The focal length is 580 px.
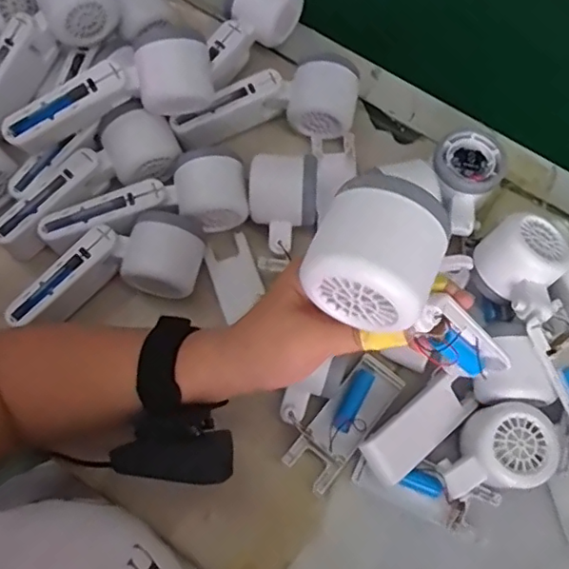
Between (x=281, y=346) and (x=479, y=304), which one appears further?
(x=479, y=304)

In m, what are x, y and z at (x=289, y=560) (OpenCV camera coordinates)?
(0.004, 0.200, 0.418)

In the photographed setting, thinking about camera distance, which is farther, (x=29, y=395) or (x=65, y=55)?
(x=65, y=55)

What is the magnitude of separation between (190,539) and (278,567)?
2.64 inches

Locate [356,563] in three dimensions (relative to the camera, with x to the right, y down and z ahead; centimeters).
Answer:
(5.2, 20.2, 41.7)

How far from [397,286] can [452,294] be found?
0.186 ft

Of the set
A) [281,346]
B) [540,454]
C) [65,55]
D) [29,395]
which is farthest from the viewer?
[65,55]

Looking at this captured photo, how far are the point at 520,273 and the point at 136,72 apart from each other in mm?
330

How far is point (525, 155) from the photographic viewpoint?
528mm

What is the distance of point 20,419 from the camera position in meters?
0.357

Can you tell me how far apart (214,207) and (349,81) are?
0.536 feet

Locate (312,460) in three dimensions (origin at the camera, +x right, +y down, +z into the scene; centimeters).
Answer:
(2.1, 13.1, 43.1)

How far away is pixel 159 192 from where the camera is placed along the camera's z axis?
1.519ft

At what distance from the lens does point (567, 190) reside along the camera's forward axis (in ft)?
1.694

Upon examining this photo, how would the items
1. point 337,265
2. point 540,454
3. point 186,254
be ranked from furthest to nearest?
point 186,254 → point 540,454 → point 337,265

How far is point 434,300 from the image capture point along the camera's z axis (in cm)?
28.8

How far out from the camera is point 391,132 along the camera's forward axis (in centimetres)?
53.0

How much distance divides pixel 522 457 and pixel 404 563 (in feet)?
0.376

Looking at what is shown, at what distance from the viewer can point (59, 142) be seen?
1.545 feet

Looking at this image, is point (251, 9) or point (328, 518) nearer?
point (328, 518)

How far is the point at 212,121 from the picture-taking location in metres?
0.498

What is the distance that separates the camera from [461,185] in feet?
1.536

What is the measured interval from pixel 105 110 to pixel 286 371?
286 millimetres
